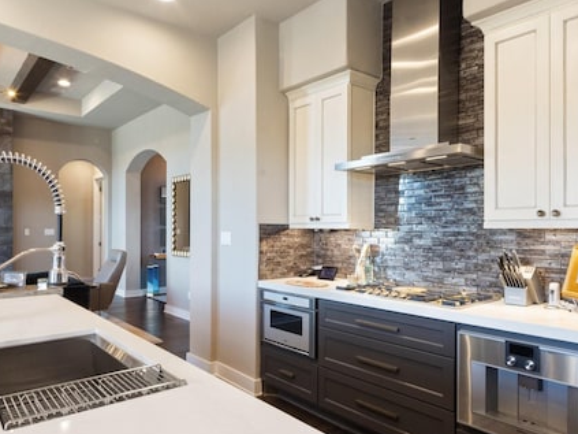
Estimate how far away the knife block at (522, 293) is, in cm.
229.5
